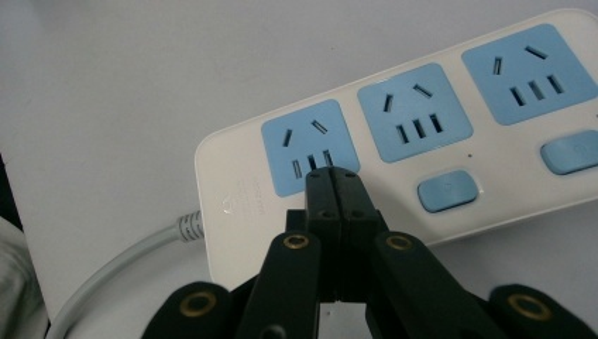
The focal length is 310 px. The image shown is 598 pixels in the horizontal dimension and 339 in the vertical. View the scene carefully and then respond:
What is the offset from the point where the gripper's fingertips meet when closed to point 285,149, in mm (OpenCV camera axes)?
(-14, -15, 12)

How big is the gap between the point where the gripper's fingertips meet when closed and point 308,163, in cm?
1.3

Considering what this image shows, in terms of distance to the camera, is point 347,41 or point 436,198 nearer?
point 436,198

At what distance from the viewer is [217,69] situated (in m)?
0.18

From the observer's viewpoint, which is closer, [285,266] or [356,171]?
[285,266]

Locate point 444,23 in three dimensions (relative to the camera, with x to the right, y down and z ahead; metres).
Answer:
(0.075, -0.075, 0.156)

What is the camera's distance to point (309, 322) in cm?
4.9

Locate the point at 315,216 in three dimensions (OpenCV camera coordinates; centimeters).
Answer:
(0.4, 1.1, 7.4)

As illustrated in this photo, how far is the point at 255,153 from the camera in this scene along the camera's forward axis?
0.13 meters

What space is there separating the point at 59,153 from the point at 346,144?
0.19m

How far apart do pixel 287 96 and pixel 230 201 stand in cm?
7.0

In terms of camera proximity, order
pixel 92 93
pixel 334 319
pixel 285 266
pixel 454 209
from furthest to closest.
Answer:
pixel 92 93
pixel 334 319
pixel 454 209
pixel 285 266

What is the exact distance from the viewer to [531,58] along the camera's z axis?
0.11m

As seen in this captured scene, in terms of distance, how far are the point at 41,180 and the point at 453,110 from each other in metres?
0.24

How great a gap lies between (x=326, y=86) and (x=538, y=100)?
0.297 ft

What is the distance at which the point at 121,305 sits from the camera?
0.15m

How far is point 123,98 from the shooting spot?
19.7cm

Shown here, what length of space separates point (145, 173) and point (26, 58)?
16.2cm

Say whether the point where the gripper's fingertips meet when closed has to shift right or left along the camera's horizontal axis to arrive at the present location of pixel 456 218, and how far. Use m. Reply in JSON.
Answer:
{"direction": "right", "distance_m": 0.044}

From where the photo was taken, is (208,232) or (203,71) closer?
(208,232)

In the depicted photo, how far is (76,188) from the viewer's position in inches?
7.24

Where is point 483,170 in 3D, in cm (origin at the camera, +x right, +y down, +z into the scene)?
(6.3, 0.0, 10.4)

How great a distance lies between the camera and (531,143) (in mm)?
103

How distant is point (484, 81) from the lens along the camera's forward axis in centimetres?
11.3

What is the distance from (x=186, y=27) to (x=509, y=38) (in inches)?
7.16

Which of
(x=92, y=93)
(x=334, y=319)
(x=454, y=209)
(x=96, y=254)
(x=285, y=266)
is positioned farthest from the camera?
(x=92, y=93)

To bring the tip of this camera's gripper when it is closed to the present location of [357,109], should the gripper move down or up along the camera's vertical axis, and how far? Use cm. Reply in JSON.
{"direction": "up", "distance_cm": 3.0}
